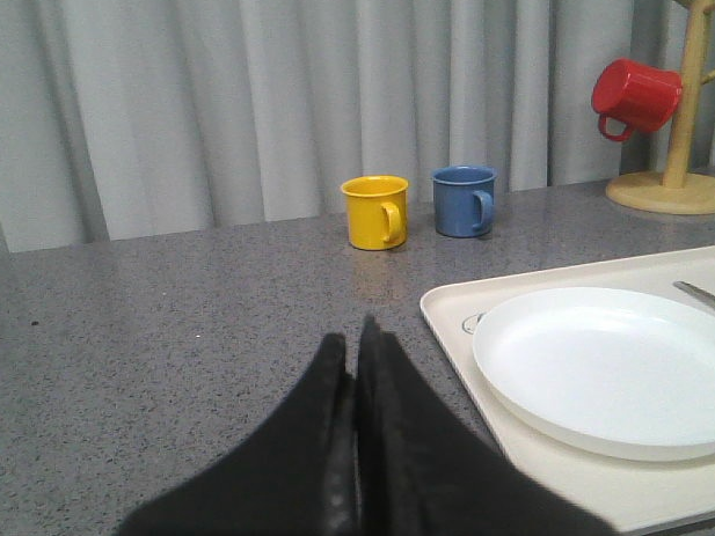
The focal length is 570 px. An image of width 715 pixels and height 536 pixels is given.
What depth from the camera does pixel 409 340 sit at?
0.47 metres

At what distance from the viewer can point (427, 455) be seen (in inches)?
2.89

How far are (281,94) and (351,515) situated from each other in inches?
27.21

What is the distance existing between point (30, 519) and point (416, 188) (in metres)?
0.60

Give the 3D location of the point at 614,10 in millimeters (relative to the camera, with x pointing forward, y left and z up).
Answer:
(743, -341, 341)

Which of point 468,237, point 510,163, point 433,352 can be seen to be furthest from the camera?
point 510,163

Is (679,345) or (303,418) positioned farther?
(679,345)

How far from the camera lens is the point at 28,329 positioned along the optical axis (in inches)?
21.20

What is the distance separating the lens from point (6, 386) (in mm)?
452

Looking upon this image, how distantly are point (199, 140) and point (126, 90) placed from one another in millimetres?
101

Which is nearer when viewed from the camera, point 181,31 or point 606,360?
point 606,360

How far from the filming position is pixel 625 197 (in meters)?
0.73

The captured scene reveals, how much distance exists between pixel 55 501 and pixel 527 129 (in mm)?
688

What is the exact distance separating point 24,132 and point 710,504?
750 millimetres

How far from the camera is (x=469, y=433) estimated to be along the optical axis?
81mm

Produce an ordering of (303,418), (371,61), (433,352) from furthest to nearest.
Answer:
(371,61)
(433,352)
(303,418)

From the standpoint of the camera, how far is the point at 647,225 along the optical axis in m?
0.66

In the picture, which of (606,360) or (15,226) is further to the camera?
(15,226)

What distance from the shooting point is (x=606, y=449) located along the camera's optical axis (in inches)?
12.71

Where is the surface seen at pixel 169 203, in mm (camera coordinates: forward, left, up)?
(742, 245, 85)

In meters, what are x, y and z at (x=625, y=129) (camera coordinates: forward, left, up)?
(0.691, -0.327, 0.170)

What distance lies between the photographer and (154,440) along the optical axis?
1.239ft

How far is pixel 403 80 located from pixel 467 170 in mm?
155
